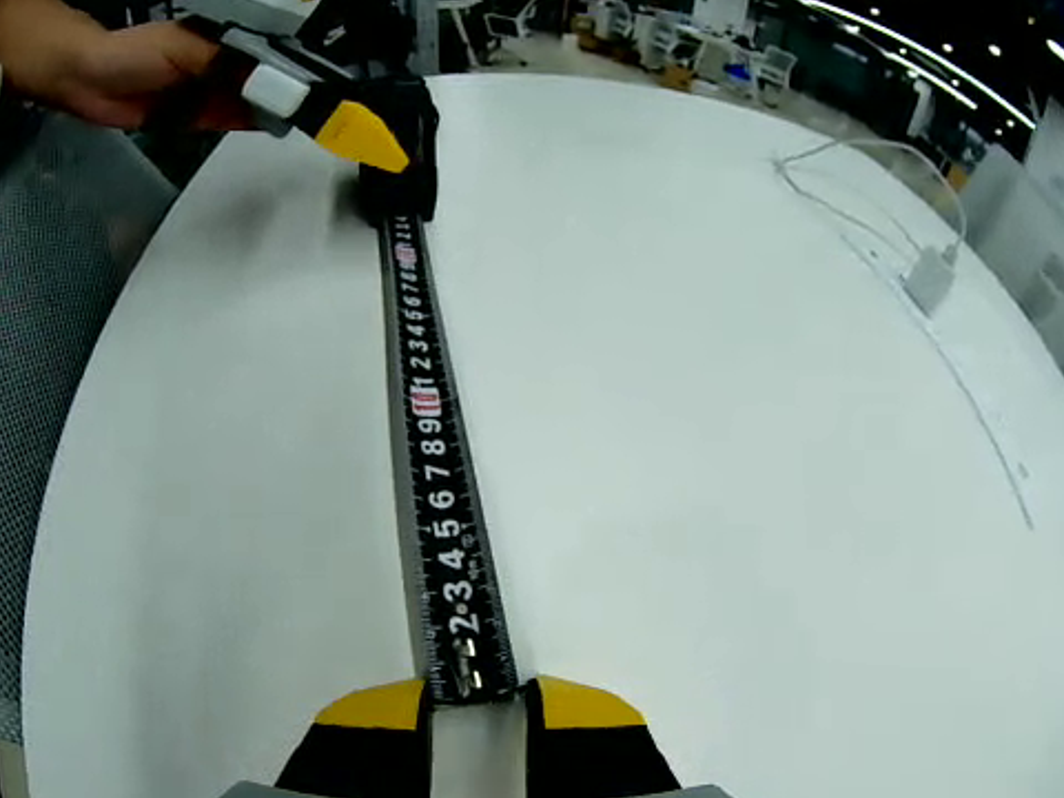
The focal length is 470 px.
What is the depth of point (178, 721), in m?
0.113
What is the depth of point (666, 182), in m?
0.297
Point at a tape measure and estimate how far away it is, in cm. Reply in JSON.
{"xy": [453, 586], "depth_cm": 12.9}
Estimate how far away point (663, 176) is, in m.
0.304
